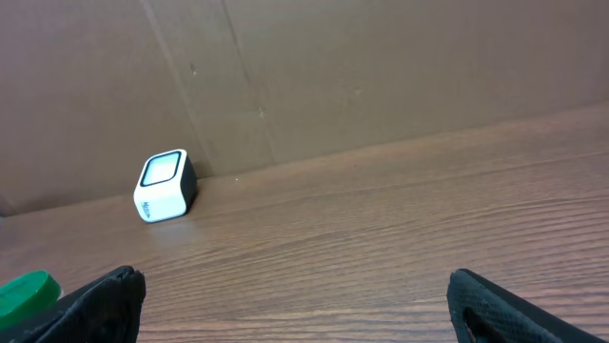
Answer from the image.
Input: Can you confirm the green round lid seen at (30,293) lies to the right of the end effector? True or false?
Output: False.
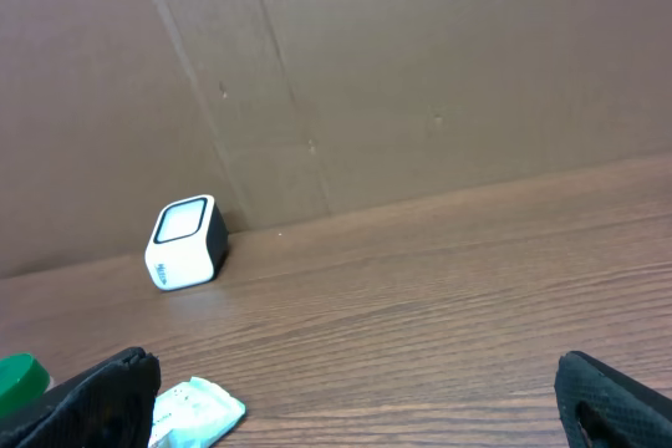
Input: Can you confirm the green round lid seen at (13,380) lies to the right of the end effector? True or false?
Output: False.
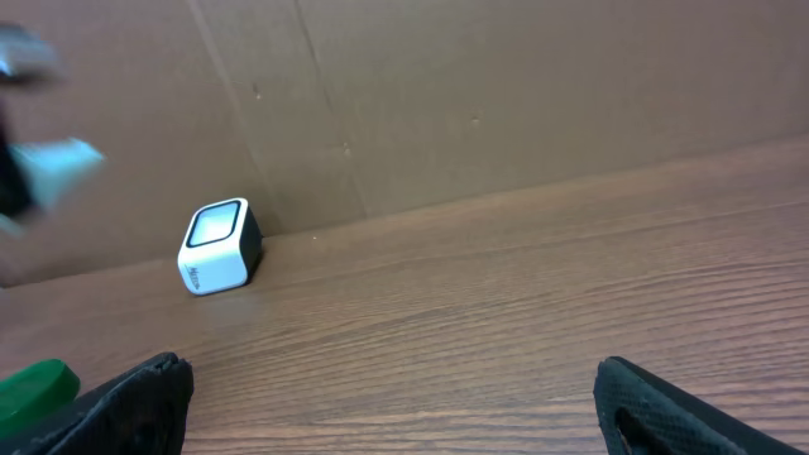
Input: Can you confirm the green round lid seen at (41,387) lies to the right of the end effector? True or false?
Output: False.
